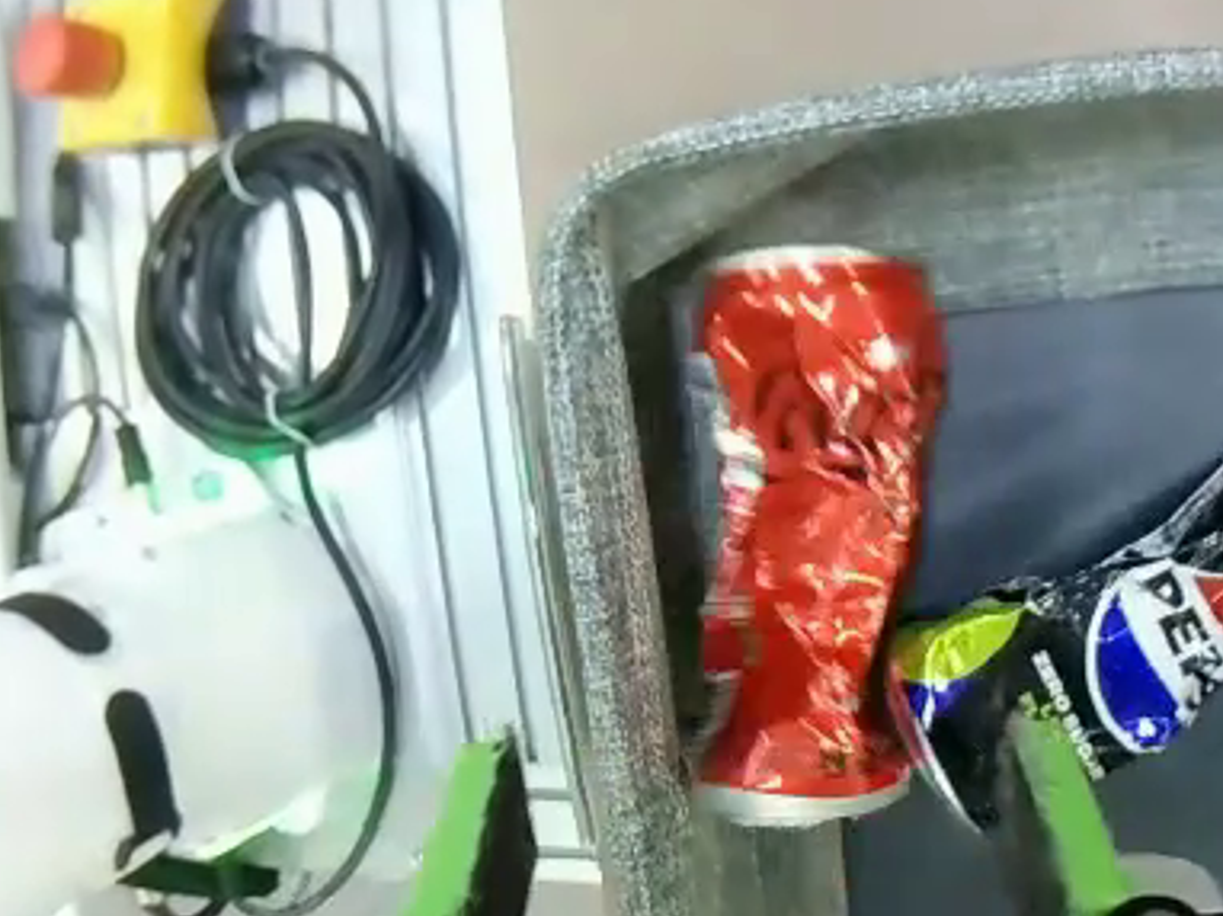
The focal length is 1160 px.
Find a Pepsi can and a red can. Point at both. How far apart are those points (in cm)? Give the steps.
Pepsi can: at (1195, 616), depth ≈ 23.8 cm
Red can: at (801, 533), depth ≈ 24.3 cm
Gap across the image ≈ 8.8 cm
Depth gap = 24.3 - 23.8 = 0.5 cm
Total distance = √(gap across the image² + depth gap²) = √(8.8² + 0.5²) = 8.8 cm
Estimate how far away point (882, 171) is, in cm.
26.8
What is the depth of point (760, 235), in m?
0.282
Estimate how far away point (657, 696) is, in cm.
26.0
